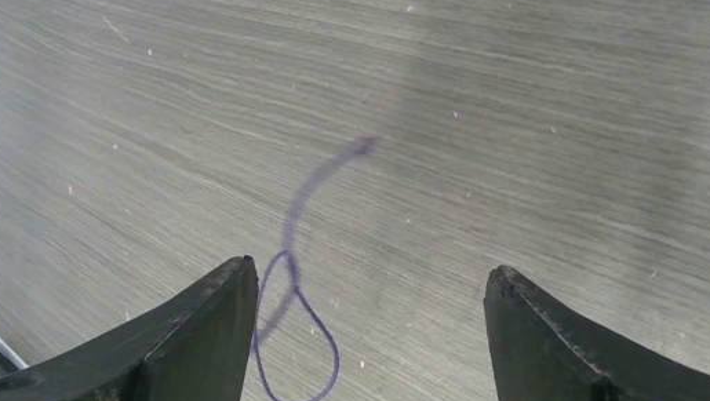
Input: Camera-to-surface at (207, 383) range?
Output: Estimated at 0.111 metres.
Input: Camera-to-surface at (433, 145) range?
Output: Estimated at 0.267 metres.
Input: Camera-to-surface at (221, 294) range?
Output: Estimated at 0.121 metres.
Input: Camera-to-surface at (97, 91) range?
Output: Estimated at 0.428 metres.
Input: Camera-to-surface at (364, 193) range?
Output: Estimated at 0.291 metres.
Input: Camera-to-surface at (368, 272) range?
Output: Estimated at 0.292 metres.
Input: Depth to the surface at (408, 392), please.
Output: Somewhere near 0.282 metres.
